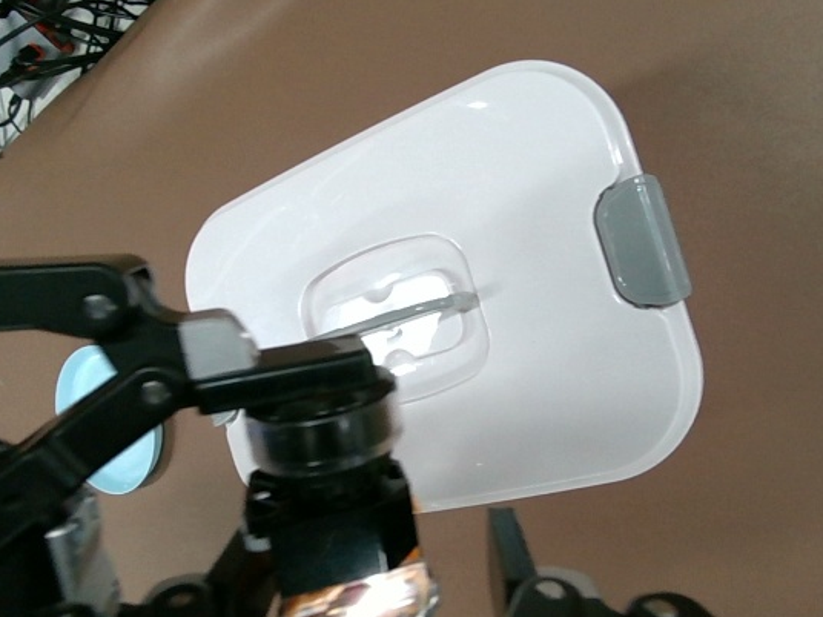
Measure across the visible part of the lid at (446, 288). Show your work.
True span: about 23.9 cm
Endpoints: (367, 130), (547, 491)
Span in pixels = sqrt((547 - 367)^2 + (491 - 130)^2) = 403 px
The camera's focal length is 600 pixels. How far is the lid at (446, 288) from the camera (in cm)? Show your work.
Depth = focal length * true span / span in pixels = 600 * 23.9 / 403 = 35.6 cm
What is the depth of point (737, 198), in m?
0.415
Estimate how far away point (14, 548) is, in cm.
11.3
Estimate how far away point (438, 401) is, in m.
0.362
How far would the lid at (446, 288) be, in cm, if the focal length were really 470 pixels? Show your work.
Depth = focal length * true span / span in pixels = 470 * 23.9 / 403 = 27.9 cm
